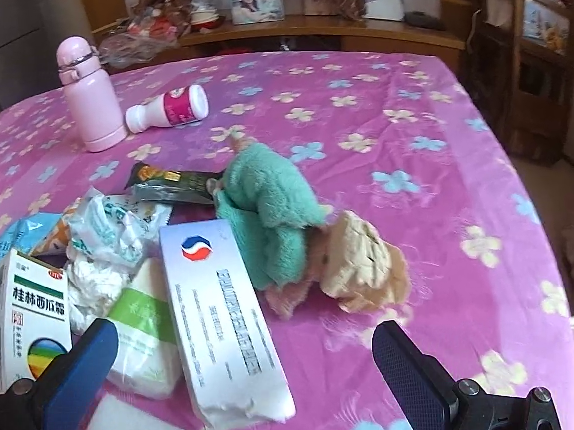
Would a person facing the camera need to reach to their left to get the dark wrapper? no
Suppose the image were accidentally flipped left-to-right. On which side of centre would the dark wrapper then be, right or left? right
